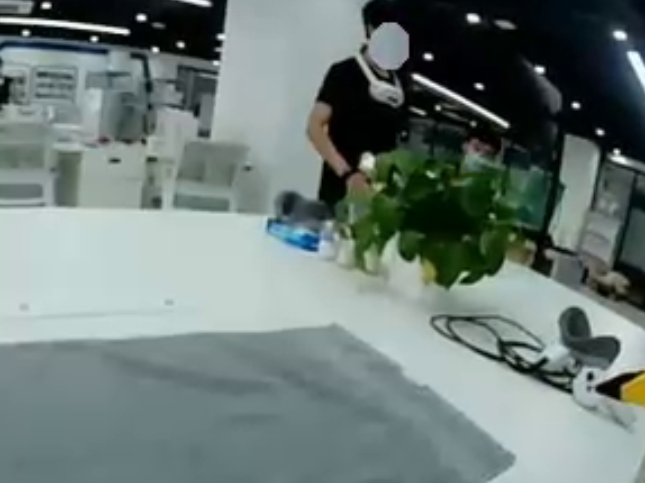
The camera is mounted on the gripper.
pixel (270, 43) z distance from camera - 141 in
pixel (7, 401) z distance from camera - 13 in
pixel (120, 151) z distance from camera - 105 in
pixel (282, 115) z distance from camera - 134 in
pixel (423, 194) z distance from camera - 35 in
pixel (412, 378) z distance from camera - 24 in
